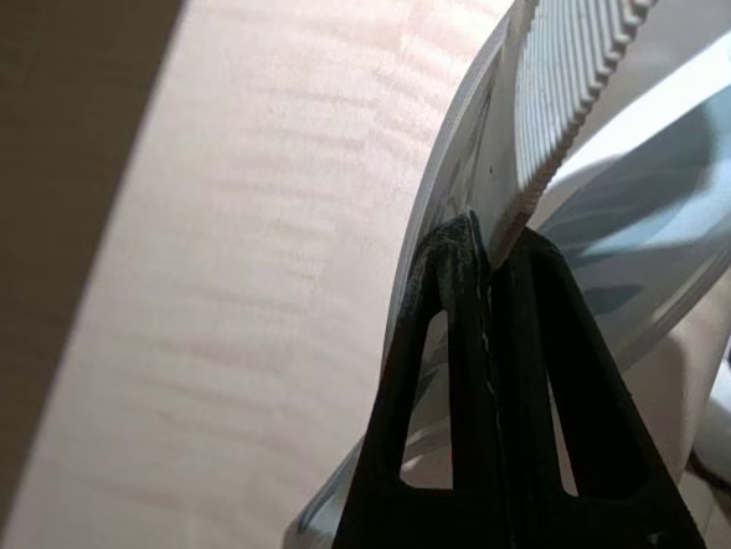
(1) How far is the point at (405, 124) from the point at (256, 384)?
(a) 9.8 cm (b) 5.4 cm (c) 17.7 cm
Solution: (a)
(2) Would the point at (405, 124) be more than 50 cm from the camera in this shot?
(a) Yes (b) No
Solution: (b)
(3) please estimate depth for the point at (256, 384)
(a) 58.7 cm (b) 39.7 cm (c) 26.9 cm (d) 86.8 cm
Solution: (c)
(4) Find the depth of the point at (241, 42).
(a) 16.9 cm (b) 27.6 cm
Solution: (b)
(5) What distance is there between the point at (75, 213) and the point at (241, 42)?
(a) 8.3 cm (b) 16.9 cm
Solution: (a)
